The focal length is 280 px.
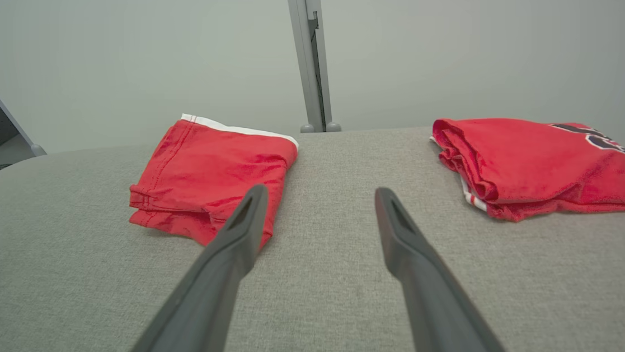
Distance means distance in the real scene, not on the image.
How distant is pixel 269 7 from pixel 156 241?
0.541 meters

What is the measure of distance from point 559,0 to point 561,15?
0.031 m

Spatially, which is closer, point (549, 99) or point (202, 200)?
point (202, 200)

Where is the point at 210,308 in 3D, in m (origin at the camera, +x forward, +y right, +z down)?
(0.063, -0.024, 0.030)

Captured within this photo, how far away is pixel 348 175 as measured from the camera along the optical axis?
12.70 inches

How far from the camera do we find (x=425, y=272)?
71mm

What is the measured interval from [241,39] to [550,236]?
672 mm

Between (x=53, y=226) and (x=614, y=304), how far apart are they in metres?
0.533

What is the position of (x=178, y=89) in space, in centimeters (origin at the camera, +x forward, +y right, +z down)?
(74.4, -35.7, -23.0)

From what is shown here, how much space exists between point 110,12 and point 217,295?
0.853 metres

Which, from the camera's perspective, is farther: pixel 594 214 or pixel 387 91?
pixel 387 91

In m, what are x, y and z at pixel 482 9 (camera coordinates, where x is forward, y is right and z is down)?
(0.536, 0.345, -0.340)

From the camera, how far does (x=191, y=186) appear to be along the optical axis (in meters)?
0.277

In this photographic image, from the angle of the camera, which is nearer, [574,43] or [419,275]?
[419,275]

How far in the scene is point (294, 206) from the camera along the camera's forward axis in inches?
11.30

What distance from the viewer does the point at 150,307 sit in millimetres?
217

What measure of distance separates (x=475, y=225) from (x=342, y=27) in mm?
524

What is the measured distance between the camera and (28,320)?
225 millimetres

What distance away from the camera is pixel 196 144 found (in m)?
0.330

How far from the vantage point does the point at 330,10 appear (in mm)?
584

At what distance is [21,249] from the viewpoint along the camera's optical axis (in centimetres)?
29.6

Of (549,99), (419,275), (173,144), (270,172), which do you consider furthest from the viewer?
(549,99)

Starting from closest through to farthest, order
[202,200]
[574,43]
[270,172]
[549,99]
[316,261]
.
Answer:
1. [316,261]
2. [202,200]
3. [270,172]
4. [574,43]
5. [549,99]
